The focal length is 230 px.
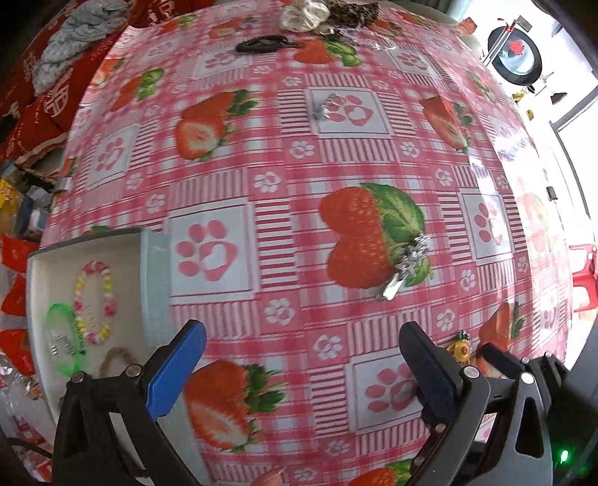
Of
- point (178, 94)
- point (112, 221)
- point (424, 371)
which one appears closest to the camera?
point (424, 371)

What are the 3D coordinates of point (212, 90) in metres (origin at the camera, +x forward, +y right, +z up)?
(0.186, -0.095, 0.176)

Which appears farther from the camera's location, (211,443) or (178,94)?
(178,94)

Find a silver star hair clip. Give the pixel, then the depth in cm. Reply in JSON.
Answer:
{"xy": [407, 265], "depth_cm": 16.0}

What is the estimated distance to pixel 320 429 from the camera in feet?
0.460

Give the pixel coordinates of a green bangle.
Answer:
[63,336]

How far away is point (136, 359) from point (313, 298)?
0.496ft

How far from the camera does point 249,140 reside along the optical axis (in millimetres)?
173

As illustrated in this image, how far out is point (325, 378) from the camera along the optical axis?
0.480ft

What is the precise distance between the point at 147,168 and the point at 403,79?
0.300 metres

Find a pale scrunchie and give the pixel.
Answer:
(305, 14)

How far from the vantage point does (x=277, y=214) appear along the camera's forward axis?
0.164 meters

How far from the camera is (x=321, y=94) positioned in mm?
187

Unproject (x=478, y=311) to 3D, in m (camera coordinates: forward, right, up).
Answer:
(0.156, 0.157, -0.049)

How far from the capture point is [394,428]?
0.460 ft

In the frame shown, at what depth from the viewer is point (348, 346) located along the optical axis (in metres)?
0.150

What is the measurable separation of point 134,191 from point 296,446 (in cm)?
25.9

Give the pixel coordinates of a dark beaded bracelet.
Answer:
(267, 43)

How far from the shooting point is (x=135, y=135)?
17.5 cm

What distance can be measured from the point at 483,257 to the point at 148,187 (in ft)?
1.015

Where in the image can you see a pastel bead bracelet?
(95,303)

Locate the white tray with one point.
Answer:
(40, 283)

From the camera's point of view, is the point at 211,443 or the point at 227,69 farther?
the point at 227,69
